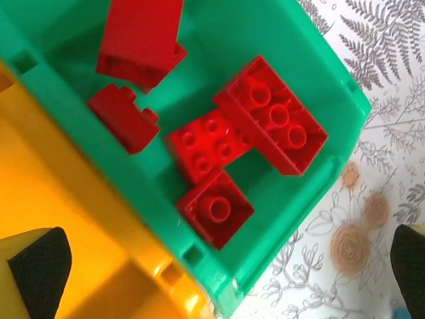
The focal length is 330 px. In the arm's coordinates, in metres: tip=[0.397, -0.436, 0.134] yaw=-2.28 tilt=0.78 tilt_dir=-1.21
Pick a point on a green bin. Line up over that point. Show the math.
Green bin: at (229, 10)
Where the gripper would land: (192, 231)
Offset right in the image ≈ 0.031 m
Offset up in the image ≈ 0.112 m
Image right, in the arm's axes = (cos(yaw), sin(yaw)) = (cos(-2.28), sin(-2.28)) = (-0.651, -0.759)
Image up, in the arm's axes = (-sin(yaw), cos(yaw)) = (0.759, -0.651)
Move = offset right × image right + offset up × image up = 0.031 × (-0.651, -0.759) + 0.112 × (0.759, -0.651) = (0.065, -0.096) m
Target = tip + move = (0.397, -0.436) + (0.065, -0.096) = (0.462, -0.532) m
Distance to move = √(0.065² + (-0.096)²) = 0.116 m
Lined up before moving (within 0.02 m)? 0.116 ≥ 0.02, so no
